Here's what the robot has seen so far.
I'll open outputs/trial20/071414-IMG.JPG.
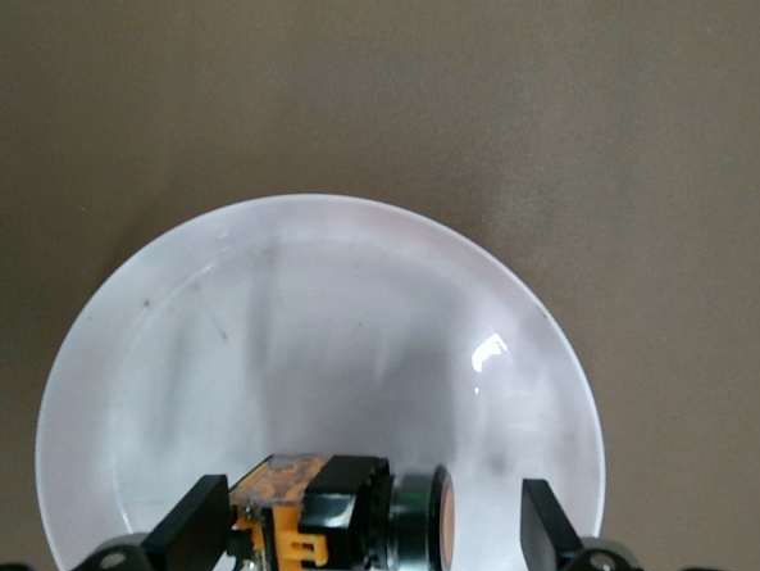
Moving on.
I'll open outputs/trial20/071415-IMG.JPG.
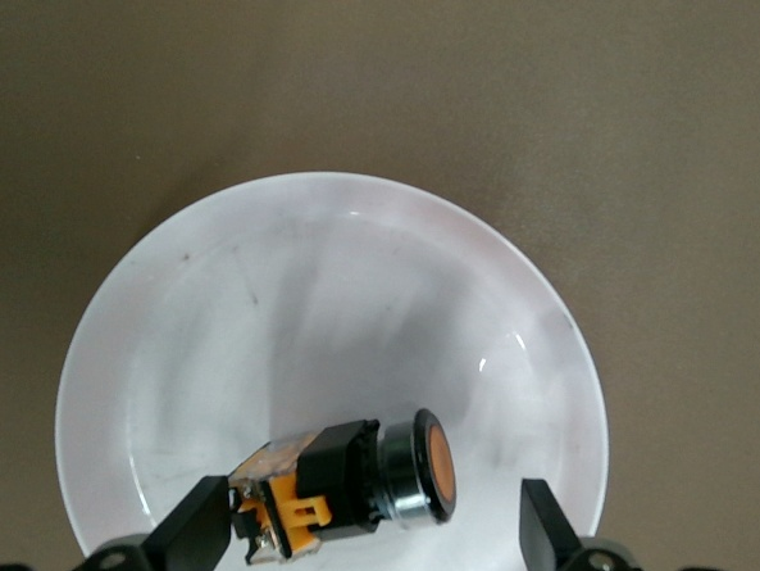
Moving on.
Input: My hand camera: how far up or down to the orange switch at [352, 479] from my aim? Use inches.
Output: Up 0.4 inches.
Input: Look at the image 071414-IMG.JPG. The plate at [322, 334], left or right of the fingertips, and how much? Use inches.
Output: Left 0.8 inches.
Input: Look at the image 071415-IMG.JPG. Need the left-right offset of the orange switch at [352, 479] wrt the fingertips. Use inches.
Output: Left 0.3 inches.
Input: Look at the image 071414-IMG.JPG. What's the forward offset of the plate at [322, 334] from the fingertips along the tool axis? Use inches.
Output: Approx. 0.5 inches.
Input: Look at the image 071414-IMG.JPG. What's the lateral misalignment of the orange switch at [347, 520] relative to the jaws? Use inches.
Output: Left 0.3 inches.
